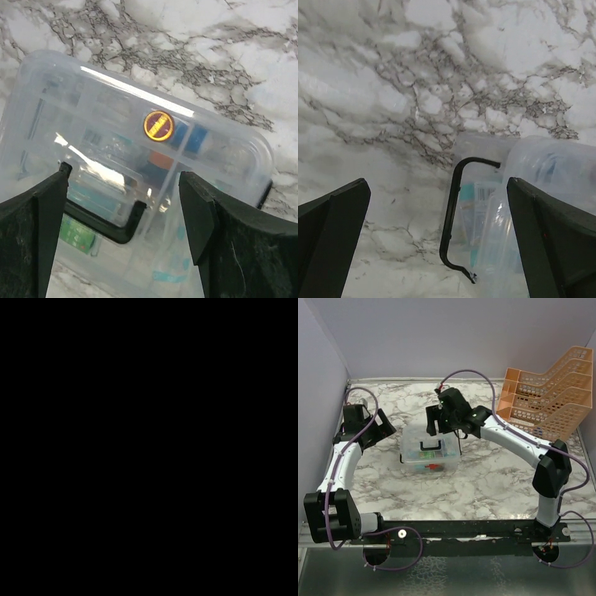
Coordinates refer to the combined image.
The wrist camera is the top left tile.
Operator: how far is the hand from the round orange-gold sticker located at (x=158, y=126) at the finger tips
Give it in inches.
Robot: 2.3 inches
